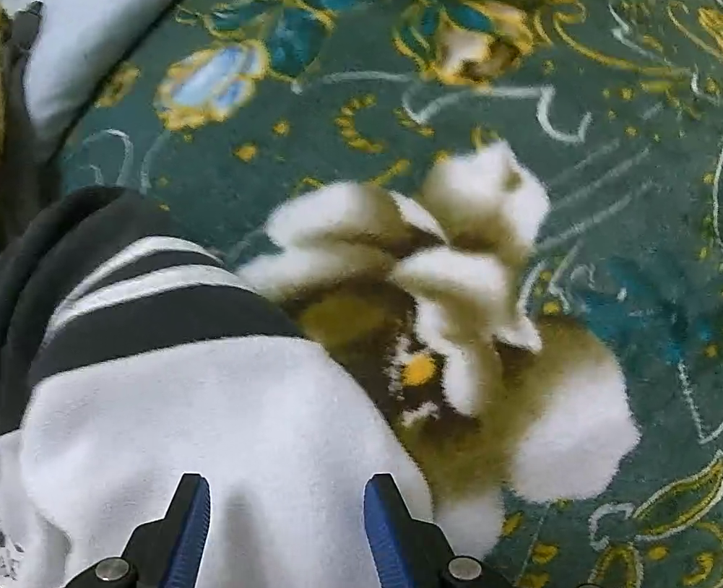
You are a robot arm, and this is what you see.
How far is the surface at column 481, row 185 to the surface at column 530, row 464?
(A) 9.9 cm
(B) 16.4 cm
A
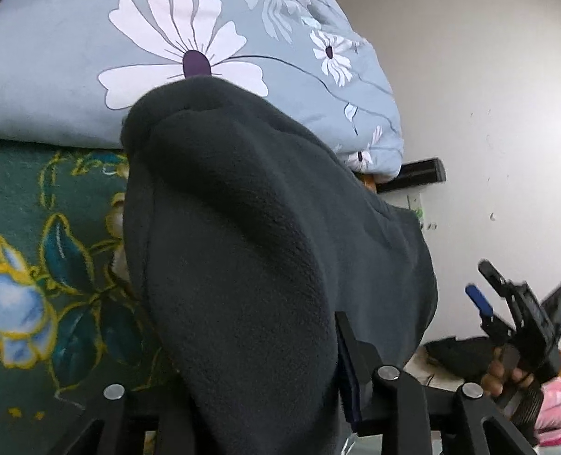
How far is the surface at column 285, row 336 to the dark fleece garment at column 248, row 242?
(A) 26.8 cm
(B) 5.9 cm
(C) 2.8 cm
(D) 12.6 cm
C
